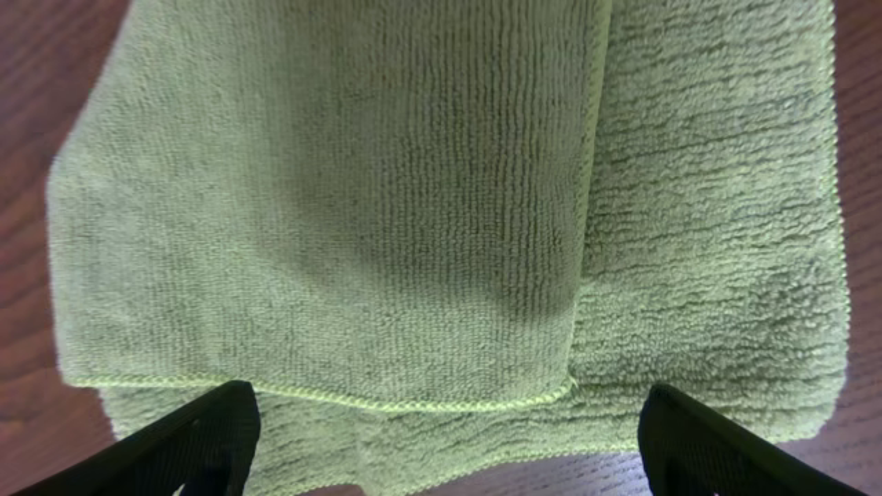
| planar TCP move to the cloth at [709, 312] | right 7 cm; up 0 cm |
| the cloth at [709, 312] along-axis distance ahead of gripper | 3 cm |
